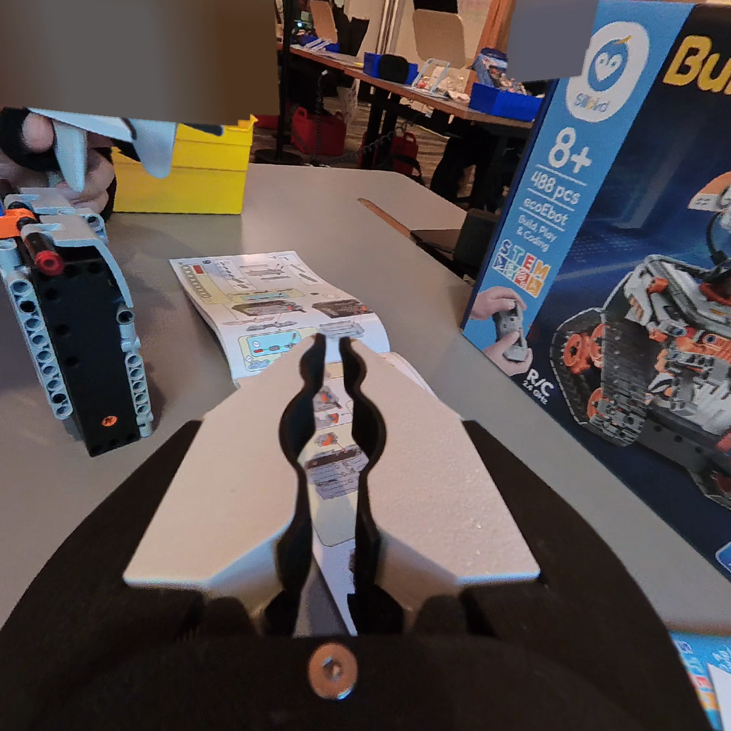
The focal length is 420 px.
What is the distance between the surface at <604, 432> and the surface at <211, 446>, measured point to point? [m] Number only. 0.264
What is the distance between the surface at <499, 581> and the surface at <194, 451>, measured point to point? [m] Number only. 0.061
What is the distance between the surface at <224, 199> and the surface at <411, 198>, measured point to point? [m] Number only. 0.335
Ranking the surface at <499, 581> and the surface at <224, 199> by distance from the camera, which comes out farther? surface at <224, 199>
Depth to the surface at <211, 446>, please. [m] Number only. 0.087
